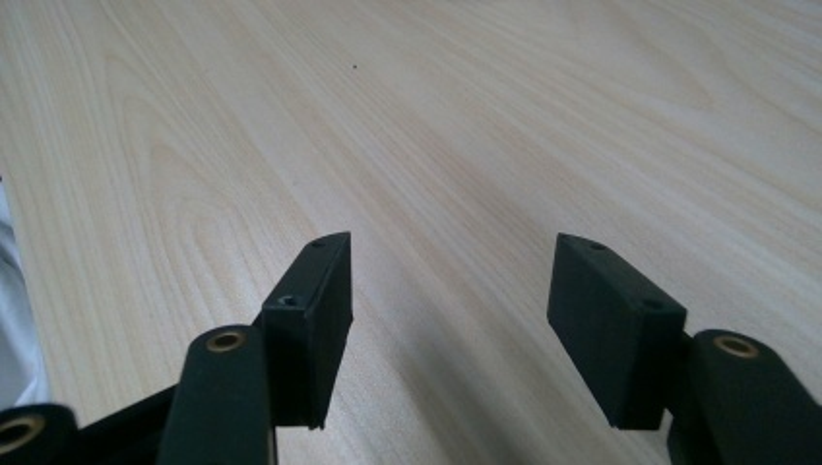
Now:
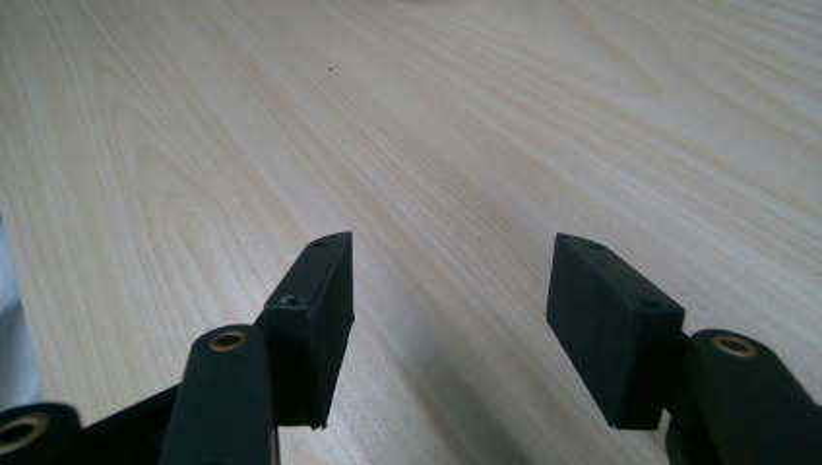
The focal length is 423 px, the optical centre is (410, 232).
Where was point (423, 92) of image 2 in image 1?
[455, 95]
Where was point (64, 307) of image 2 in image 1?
[75, 315]
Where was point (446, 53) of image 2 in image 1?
[480, 53]
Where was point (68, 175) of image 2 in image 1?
[78, 172]
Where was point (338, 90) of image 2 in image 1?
[363, 90]
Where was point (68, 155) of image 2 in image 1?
[78, 151]
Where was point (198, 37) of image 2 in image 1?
[214, 27]
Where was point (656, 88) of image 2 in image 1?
[709, 100]
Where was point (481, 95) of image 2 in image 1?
[518, 102]
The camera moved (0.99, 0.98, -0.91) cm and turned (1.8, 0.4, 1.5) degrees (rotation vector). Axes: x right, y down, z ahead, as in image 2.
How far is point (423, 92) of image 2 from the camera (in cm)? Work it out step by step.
In image 1: (455, 95)
Lens distortion: small
Corrected for the turn = (455, 95) rotated by (-1.8, -0.4, -1.5) degrees = (448, 109)
Disparity in x = 448 - 423 = 25 px
Pixels from centre = 448 - 410 = 38 px
Depth = (focal length · move right - pixels from centre · move ahead) / disparity = (423 · 0.99 - 38 · (-0.91)) / 25 = (418.77 - (-34.58)) / 25 = 453.35 / 25 = 18.1 cm
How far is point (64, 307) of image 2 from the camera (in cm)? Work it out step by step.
In image 1: (75, 315)
Lens distortion: small
Corrected for the turn = (75, 315) rotated by (-1.8, -0.4, -1.5) degrees = (70, 338)
Disparity in y = 338 - 307 = 31 px
Pixels from centre = 338 - 232 = 106 px
Depth = (focal length · move down - pixels from centre · move ahead) / disparity = (423 · 0.98 - 106 · (-0.91)) / 31 = (414.54 - (-96.46)) / 31 = 511 / 31 = 16.5 cm
